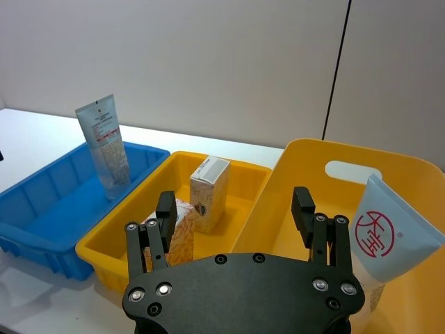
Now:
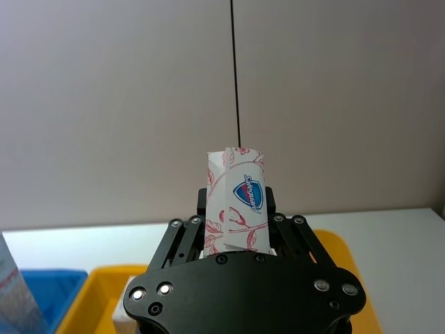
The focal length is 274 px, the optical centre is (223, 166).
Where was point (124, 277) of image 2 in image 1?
[198, 162]
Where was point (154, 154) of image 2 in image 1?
[244, 65]
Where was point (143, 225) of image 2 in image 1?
[219, 139]
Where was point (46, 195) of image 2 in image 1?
[142, 94]
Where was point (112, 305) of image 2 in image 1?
[184, 187]
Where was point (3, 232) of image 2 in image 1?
hidden
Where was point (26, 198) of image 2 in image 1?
[126, 94]
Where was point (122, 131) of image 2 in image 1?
[219, 37]
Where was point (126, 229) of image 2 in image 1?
[203, 139]
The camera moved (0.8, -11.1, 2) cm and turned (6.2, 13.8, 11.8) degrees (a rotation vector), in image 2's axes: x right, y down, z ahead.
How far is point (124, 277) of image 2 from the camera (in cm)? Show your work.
In image 1: (198, 162)
Lens distortion: small
Without the rotation = (198, 162) rotated by (-6.2, -13.8, -11.8) degrees = (132, 205)
Shift in y = 205 - 277 = -72 px
Pixels from centre = 205 - 166 = 39 px
Depth = (focal length × move down - pixels from centre × move ahead) / shift = (274 × (-11.1) - 39 × 2) / (-72) = (-3041.4 - 78) / (-72) = -3119.4 / (-72) = 43.3 cm
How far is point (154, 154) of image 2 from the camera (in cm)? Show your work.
In image 1: (244, 65)
Lens distortion: small
Without the rotation = (244, 65) rotated by (-6.2, -13.8, -11.8) degrees = (160, 101)
Shift in y = 101 - 154 = -53 px
Pixels from centre = 101 - 166 = -65 px
Depth = (focal length × move down - pixels from centre × move ahead) / shift = (274 × (-11.1) - (-65) × 2) / (-53) = (-3041.4 - (-130)) / (-53) = -2911.4 / (-53) = 54.9 cm
